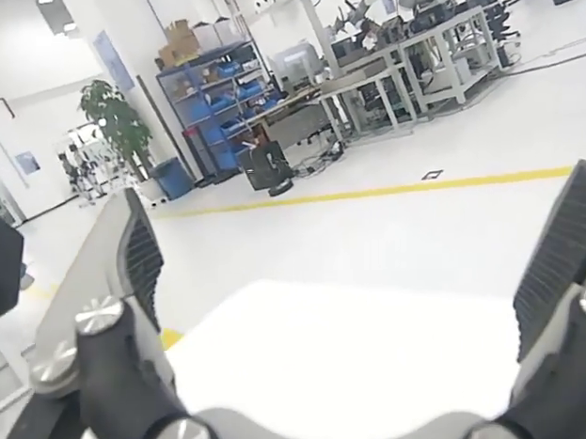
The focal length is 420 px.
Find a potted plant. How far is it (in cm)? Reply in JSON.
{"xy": [103, 104], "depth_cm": 521.0}
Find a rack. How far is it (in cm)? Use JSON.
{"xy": [216, 90], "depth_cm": 516.5}
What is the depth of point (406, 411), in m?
0.37
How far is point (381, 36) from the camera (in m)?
4.25
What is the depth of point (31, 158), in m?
6.09
